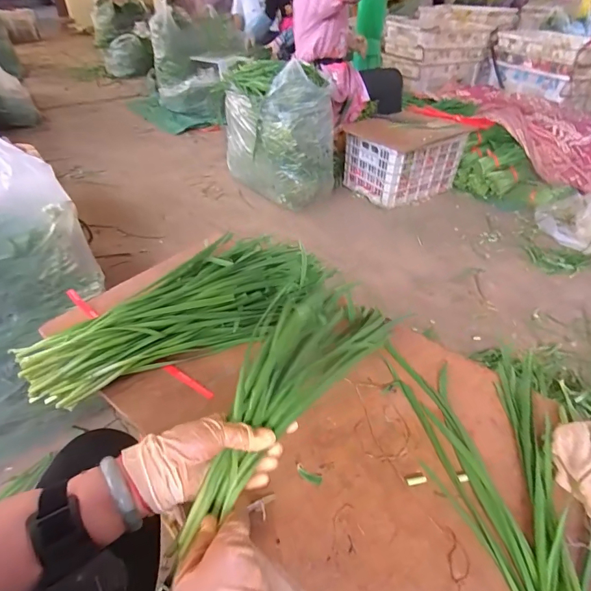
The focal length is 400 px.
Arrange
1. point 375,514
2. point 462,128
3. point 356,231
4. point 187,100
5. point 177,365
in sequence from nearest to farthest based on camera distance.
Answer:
point 375,514 → point 177,365 → point 356,231 → point 462,128 → point 187,100

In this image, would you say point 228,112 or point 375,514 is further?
point 228,112

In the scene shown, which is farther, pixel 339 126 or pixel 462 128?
pixel 339 126

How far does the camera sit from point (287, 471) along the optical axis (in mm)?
478

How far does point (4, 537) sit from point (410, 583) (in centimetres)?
36.8

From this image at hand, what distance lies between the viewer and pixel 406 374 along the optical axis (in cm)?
58.3

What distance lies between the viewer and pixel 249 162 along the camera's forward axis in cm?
178.9

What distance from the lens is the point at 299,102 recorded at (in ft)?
4.98

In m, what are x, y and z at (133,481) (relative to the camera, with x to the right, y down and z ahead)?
(-0.145, 0.167, 0.355)

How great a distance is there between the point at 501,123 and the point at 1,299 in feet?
6.94

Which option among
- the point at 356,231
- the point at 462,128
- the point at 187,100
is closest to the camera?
the point at 356,231

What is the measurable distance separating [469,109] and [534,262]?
4.107 feet

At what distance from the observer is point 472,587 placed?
392 millimetres

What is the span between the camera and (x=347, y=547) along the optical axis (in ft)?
1.38

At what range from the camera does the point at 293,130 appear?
1.61 metres

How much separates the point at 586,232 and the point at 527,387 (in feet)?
4.38

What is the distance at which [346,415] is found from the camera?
1.772ft

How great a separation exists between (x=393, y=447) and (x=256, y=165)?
1.51m

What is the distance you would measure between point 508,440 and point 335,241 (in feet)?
3.70

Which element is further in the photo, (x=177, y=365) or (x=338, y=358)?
(x=177, y=365)

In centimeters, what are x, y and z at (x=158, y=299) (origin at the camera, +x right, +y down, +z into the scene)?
(-21.4, 0.7, 62.2)

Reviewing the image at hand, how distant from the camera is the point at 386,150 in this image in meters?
1.65

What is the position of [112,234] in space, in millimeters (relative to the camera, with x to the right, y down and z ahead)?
(-757, -251, 1655)
